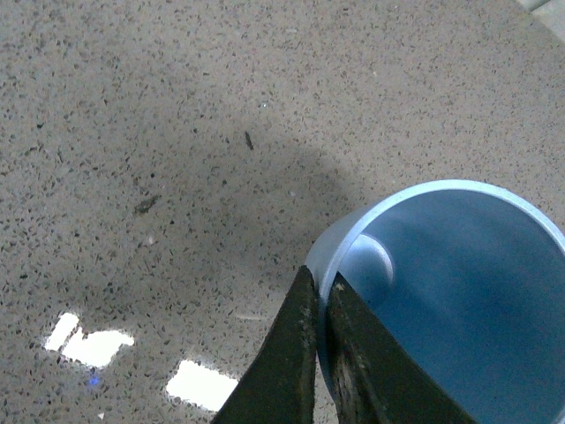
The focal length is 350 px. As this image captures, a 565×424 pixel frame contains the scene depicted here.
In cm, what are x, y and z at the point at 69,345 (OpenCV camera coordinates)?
(-9.9, 6.0, 16.3)

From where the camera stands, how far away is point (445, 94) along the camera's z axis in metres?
0.27

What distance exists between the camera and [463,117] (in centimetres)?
26.8

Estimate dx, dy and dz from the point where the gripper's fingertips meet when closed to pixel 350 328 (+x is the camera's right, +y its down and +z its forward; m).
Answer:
(0.004, 0.005, -0.027)

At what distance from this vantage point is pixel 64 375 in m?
0.16

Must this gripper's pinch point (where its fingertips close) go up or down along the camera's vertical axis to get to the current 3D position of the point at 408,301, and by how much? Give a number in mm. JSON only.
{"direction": "down", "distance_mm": 20}

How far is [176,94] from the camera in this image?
0.20m

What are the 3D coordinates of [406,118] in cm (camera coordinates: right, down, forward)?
(8.8, -7.0, 24.8)

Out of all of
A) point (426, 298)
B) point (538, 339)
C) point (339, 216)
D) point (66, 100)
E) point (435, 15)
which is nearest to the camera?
point (538, 339)

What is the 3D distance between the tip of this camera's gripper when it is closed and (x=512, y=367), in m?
0.07

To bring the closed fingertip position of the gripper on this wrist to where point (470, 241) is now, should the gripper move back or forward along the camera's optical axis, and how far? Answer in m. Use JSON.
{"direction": "forward", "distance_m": 0.023}

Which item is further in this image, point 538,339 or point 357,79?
point 357,79

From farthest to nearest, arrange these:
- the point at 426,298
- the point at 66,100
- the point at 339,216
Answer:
the point at 339,216 → the point at 66,100 → the point at 426,298

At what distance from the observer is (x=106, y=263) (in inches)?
6.78

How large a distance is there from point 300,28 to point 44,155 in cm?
16.8

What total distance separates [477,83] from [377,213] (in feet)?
0.84

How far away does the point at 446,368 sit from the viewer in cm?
12.9

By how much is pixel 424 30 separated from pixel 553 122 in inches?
5.76

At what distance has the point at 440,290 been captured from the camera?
0.15 metres

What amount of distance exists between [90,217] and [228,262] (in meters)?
0.07

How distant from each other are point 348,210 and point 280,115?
0.07 m

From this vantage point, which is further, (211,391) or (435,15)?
(435,15)

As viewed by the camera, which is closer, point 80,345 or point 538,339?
point 538,339

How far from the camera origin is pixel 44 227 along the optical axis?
0.17m

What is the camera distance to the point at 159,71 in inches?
7.62

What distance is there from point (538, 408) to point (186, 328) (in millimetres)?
147

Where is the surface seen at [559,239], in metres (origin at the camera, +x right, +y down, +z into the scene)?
(0.076, 0.006, 0.095)
